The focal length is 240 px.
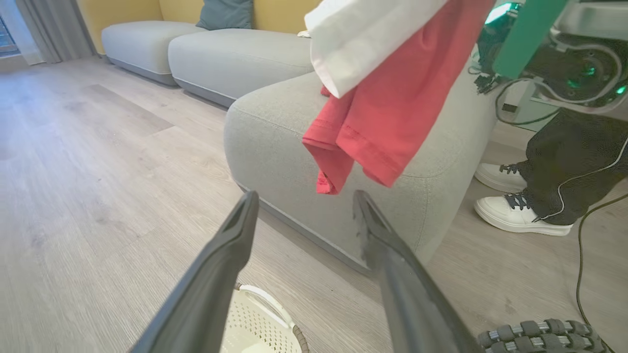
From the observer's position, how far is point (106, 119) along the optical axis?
1298 millimetres

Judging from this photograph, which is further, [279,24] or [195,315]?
[279,24]

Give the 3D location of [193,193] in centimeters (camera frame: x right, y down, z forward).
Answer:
(-40.7, 8.1, 82.6)

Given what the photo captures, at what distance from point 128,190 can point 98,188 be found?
11.6 centimetres

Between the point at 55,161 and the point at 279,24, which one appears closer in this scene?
the point at 55,161

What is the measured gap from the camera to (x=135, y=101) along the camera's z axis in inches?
59.93

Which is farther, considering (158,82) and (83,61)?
(83,61)

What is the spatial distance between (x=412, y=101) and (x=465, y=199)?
2.707 feet

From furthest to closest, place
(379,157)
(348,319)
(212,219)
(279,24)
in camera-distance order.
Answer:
(279,24) > (212,219) > (348,319) > (379,157)

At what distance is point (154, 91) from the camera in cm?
166.8

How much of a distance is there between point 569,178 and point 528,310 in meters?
0.351

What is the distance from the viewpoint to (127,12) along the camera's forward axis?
2.195 metres

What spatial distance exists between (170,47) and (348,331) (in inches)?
70.39

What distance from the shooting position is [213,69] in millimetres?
1272

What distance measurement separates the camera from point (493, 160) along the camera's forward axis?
39.14 inches

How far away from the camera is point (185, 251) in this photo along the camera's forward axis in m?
0.641

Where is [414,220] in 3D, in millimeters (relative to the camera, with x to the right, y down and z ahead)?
(167, 83, 388)

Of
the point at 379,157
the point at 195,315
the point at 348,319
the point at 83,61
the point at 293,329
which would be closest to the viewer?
the point at 195,315

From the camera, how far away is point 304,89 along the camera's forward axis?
1.925 feet

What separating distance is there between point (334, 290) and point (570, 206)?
26.38 inches

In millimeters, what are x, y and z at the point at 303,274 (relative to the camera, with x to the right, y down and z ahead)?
(-19, 260, 593)

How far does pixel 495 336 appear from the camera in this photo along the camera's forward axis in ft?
1.145

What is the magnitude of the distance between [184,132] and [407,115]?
1.237m
